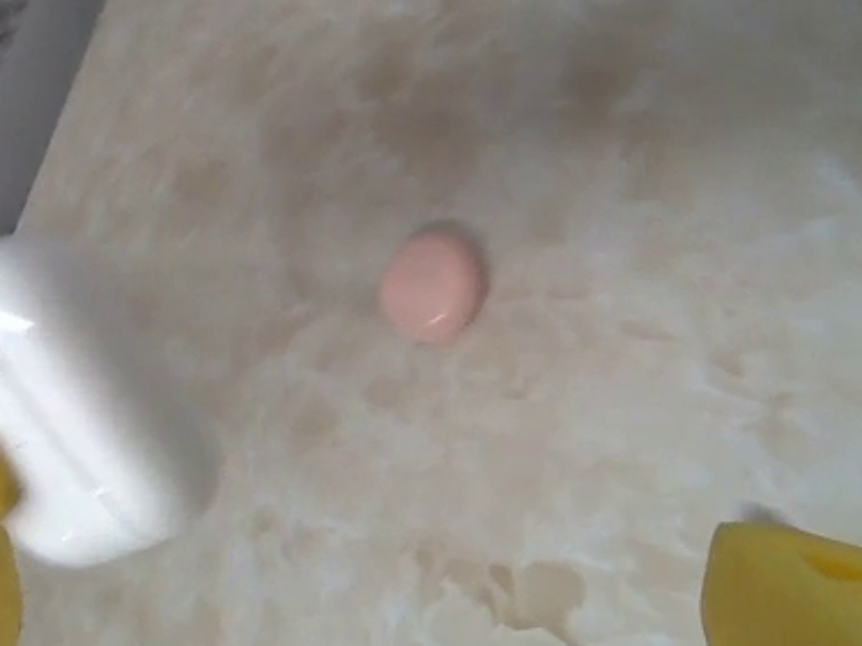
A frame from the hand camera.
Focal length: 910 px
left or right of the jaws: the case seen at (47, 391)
Should be left.
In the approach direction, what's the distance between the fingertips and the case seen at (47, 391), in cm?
Estimated 4.8 centimetres.
